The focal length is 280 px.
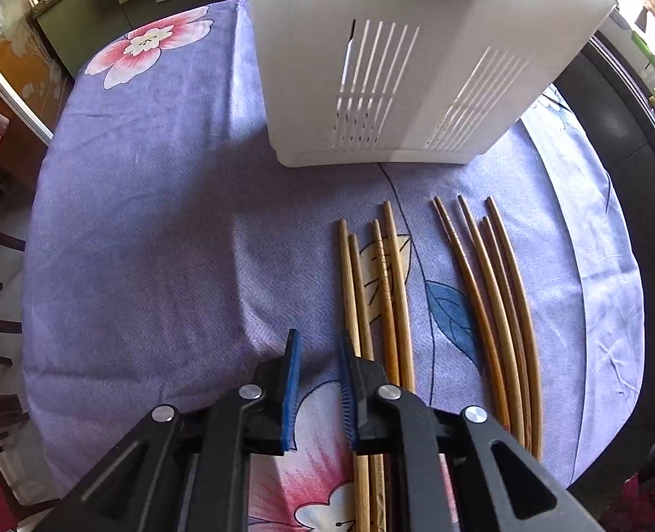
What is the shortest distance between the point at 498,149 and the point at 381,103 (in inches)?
5.21

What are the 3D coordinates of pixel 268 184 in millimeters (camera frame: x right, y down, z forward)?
(-32, -45, 149)

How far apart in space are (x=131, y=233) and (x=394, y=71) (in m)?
0.159

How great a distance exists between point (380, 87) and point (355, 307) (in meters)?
0.101

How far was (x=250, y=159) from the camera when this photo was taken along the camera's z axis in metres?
0.152

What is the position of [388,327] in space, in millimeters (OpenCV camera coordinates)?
(30, 30, 134)

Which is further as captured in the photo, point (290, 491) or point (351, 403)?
point (290, 491)

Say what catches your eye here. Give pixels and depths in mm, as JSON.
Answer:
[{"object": "chopsticks", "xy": [387, 306], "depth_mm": 137}, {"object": "purple floral cloth", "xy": [160, 245], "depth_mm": 136}, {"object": "white slotted bin", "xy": [412, 62], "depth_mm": 81}]

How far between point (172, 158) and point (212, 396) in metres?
0.143

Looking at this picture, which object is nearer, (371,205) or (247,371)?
(247,371)

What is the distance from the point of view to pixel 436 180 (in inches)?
6.29

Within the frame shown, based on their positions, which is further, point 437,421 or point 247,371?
point 247,371

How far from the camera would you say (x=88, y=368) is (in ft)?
0.371

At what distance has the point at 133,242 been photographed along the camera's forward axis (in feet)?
0.441

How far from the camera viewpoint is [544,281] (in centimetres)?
15.3

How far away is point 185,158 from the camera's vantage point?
15.0cm

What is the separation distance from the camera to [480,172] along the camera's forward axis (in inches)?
6.57

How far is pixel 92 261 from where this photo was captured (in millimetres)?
129
